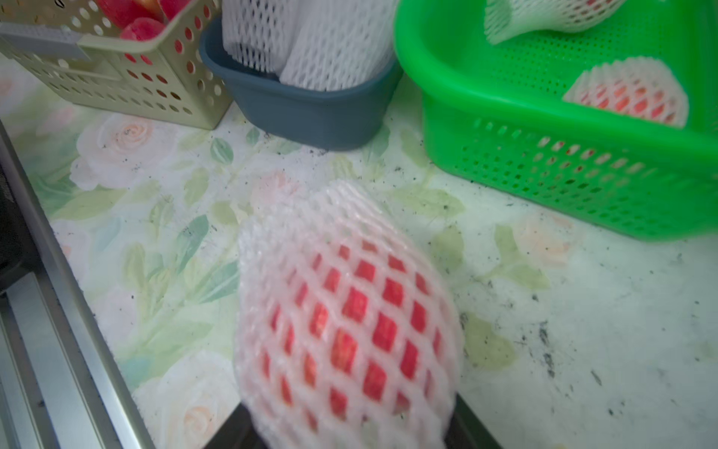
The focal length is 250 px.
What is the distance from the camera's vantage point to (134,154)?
246mm

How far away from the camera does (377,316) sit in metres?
0.066

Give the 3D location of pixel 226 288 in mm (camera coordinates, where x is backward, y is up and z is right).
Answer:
(-189, -38, -94)

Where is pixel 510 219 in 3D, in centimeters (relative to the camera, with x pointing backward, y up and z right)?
(-19.6, 1.1, 12.4)

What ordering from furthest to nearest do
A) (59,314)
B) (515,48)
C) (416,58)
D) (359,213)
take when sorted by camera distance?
1. (515,48)
2. (59,314)
3. (416,58)
4. (359,213)

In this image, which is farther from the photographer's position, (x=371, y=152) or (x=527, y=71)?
(x=527, y=71)

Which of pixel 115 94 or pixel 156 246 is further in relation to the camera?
pixel 115 94

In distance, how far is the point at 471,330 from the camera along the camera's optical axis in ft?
0.551

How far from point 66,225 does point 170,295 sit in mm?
127

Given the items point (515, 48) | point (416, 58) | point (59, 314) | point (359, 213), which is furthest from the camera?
point (515, 48)

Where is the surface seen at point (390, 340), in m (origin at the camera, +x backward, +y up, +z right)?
(-0.065, -0.025, 0.010)

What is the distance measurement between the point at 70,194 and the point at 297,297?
0.980ft

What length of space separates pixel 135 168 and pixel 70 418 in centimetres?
18.7

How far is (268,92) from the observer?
0.182 metres

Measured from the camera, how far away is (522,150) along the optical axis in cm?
15.0

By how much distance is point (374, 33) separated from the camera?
0.186m

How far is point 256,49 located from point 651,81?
262mm

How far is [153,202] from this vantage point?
0.222 metres

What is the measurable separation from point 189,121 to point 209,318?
7.10 inches

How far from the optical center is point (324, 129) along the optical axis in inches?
7.95

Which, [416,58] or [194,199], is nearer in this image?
[416,58]

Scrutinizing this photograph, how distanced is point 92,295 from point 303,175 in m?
0.184

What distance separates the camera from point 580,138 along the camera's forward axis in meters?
0.112
